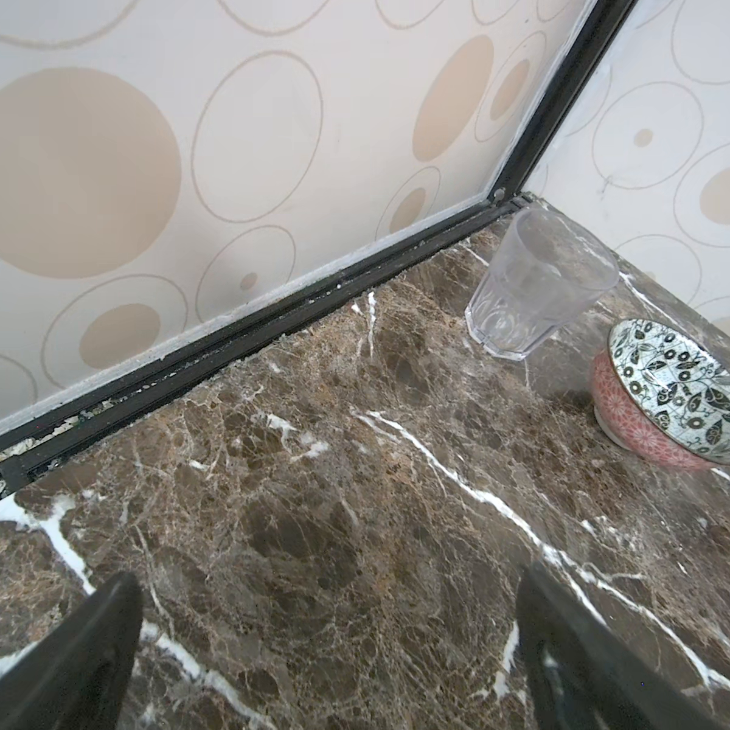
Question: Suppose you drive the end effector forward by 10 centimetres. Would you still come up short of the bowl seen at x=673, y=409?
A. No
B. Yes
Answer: B

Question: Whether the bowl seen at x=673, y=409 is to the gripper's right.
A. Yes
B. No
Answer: A

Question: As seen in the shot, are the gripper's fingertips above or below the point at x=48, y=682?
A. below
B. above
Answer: B

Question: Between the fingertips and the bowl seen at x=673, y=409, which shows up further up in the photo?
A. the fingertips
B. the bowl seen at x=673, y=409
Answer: B

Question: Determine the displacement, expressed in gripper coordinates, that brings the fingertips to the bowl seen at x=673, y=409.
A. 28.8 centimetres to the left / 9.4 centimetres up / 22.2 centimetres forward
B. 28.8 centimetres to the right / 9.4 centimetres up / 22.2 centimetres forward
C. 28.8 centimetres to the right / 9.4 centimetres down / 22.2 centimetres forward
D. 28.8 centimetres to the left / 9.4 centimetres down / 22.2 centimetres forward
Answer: C

